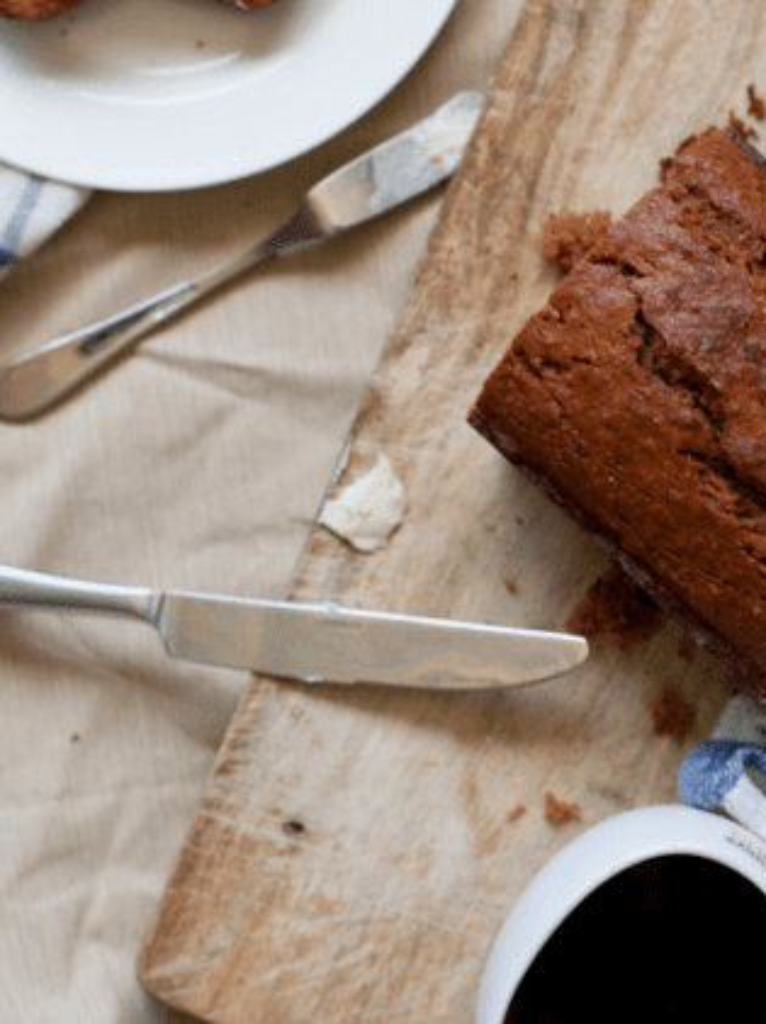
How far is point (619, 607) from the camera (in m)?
0.62
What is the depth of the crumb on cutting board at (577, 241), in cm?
61.9
